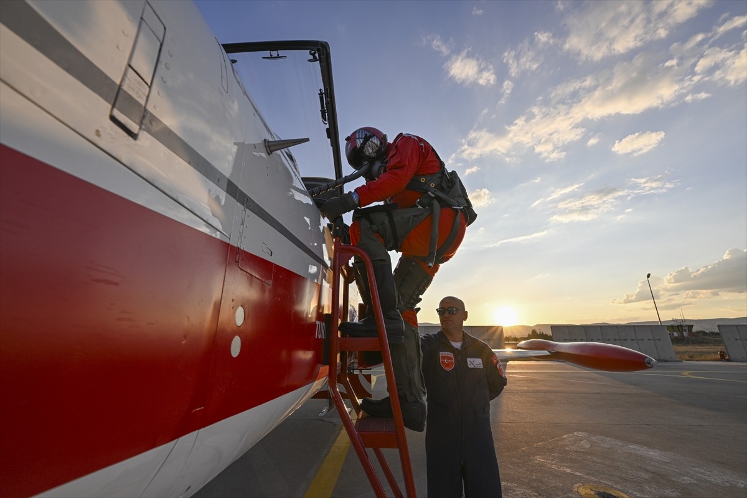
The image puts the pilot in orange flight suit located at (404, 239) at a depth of 6.3 feet.
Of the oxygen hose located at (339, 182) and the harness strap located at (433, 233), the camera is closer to the harness strap.
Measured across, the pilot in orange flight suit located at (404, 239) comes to 1.7 feet.
